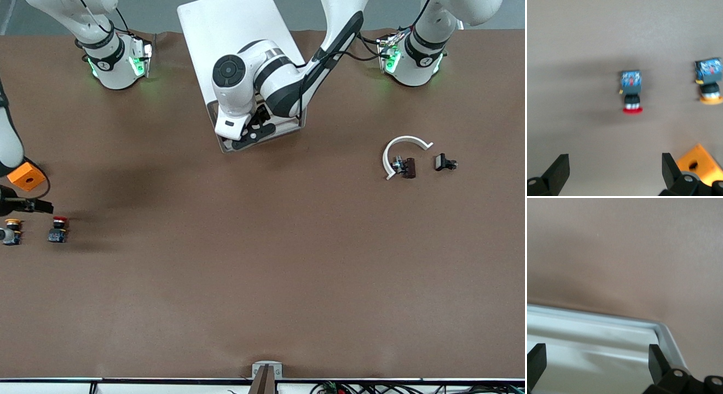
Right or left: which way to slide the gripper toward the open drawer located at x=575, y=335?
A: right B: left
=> B
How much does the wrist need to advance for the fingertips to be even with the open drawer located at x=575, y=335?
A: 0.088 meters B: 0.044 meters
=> A
